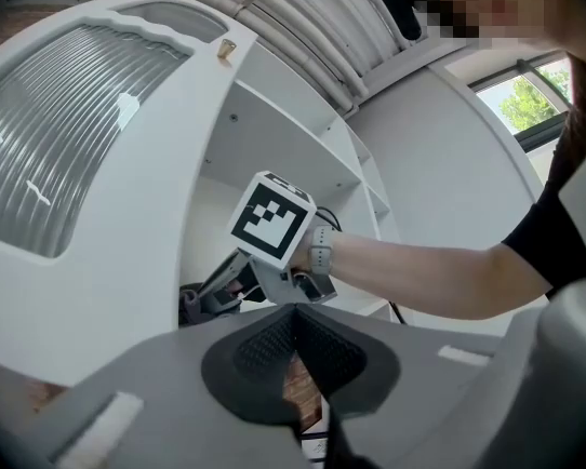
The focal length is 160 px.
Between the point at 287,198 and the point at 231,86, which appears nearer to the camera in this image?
the point at 287,198

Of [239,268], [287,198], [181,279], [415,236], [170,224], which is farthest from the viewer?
[415,236]

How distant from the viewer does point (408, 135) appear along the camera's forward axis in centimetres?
88.8

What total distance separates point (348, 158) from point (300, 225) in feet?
1.463

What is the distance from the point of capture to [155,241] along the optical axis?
70mm

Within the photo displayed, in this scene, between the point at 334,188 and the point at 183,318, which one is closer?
the point at 183,318

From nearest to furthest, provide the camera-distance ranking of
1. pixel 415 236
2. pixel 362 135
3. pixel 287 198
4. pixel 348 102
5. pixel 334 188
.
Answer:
pixel 287 198 < pixel 334 188 < pixel 415 236 < pixel 348 102 < pixel 362 135

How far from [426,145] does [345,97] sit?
0.675 m

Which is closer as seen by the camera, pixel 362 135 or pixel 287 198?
pixel 287 198

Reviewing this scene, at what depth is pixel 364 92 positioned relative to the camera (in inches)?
35.60

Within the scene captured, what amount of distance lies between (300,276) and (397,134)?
132.3cm

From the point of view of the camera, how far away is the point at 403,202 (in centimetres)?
88.2

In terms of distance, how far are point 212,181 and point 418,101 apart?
152.0cm

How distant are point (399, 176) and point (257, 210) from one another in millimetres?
1127

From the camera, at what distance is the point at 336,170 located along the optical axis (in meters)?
0.383

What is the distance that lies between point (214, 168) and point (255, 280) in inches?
11.70

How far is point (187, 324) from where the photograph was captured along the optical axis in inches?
6.79

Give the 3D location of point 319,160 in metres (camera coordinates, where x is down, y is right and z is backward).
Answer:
(-0.169, 0.060, -0.347)

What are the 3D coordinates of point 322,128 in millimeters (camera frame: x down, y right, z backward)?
(-431, 119, -578)

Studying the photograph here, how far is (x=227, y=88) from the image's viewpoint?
0.134 meters

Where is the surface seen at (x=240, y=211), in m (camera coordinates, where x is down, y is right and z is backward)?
(-0.020, -0.045, -0.135)

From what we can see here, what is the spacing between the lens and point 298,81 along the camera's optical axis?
1.312 ft

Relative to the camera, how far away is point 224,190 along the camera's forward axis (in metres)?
0.393
